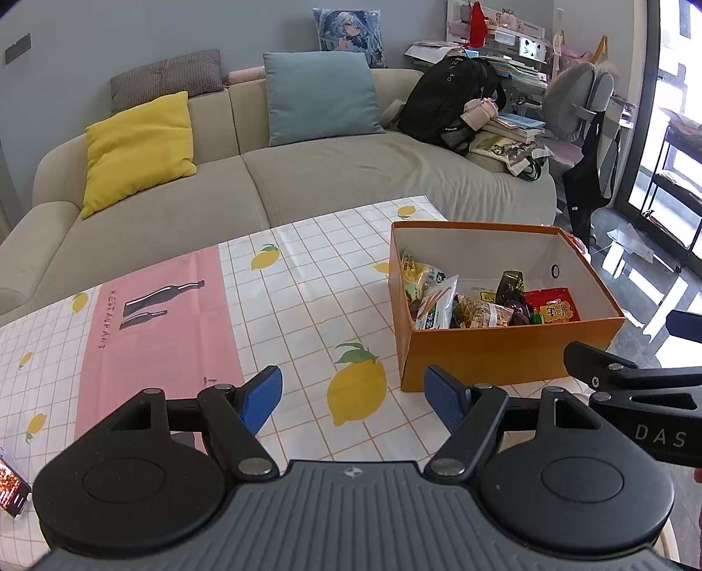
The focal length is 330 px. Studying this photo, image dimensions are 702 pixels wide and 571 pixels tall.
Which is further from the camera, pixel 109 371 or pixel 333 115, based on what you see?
pixel 333 115

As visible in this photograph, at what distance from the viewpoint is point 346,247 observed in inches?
25.39

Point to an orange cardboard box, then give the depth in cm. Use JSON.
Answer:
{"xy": [505, 352], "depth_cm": 35.0}

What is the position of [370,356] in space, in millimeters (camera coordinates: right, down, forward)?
(23, 87, 448)

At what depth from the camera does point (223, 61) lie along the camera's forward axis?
3.670 ft

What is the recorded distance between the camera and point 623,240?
4.756 ft

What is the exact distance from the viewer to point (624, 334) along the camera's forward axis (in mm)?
1073

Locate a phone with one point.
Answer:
(11, 492)

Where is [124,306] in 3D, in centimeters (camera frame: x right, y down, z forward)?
(-45.1, 2.4, 53.2)

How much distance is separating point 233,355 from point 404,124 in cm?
114.8

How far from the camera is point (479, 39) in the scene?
129.2 centimetres

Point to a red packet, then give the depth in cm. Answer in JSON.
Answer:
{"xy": [554, 305], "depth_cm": 44.4}

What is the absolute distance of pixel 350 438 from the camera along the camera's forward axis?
358 mm

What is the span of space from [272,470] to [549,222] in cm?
136.0

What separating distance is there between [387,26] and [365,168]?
1.066 meters

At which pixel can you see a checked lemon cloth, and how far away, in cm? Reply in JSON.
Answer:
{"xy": [299, 308], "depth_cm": 52.1}

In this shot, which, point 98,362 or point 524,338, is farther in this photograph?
point 98,362

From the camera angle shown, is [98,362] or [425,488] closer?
[425,488]

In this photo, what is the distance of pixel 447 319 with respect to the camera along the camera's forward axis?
395mm

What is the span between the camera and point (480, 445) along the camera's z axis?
6.7cm

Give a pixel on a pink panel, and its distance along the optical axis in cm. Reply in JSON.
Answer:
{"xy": [154, 334], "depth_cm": 47.9}

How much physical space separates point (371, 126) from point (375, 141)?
0.495 feet
